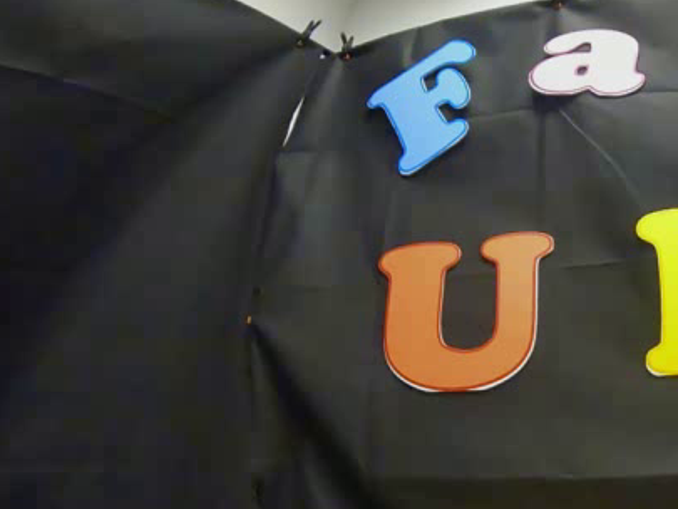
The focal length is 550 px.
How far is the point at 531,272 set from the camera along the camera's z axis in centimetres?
77.3

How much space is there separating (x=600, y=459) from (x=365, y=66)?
105.1 cm

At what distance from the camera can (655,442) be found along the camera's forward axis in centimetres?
55.2

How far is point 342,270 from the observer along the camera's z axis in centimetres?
96.3

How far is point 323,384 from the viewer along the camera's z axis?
0.88 meters

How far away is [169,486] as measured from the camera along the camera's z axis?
2.551 ft

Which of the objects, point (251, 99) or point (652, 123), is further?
point (251, 99)

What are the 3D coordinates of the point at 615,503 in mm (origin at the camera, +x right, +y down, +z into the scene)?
(335, 361, 543)

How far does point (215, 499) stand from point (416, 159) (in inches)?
29.58

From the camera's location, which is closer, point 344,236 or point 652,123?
point 652,123

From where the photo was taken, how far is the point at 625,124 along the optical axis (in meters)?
0.79

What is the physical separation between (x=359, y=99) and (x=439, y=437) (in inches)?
31.74

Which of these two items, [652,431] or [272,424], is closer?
[652,431]

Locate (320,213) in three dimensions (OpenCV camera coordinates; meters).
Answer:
(-0.040, -0.088, 1.035)

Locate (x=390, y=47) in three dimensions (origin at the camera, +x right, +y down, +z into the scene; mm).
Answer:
(55, -546, 1191)

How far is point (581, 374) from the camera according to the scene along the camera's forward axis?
657 millimetres

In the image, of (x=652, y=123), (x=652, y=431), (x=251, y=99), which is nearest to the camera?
(x=652, y=431)

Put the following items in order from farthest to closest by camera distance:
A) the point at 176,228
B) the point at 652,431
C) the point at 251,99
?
the point at 251,99 > the point at 176,228 > the point at 652,431

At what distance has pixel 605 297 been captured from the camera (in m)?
0.69

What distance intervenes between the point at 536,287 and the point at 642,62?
0.54 m

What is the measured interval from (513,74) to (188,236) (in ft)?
2.22

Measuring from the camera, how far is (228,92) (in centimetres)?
106.5

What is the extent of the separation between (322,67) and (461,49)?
1.102ft
